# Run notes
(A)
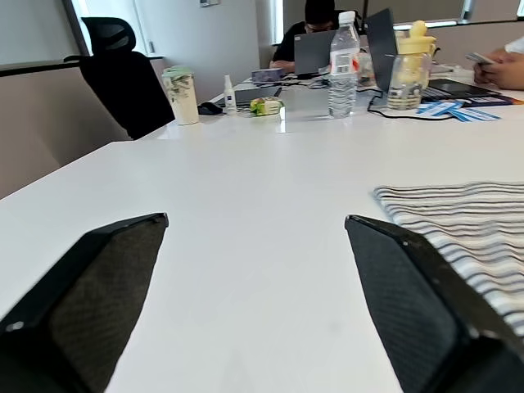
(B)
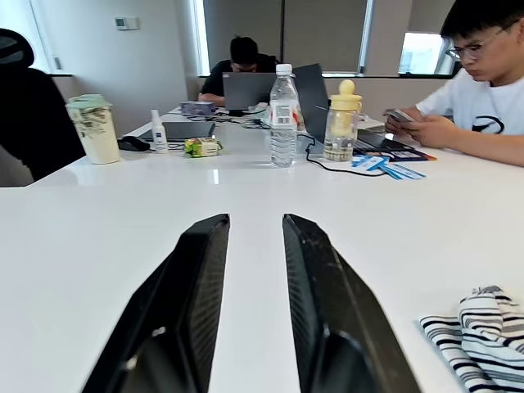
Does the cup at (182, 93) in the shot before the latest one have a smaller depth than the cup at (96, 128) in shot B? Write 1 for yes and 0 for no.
0

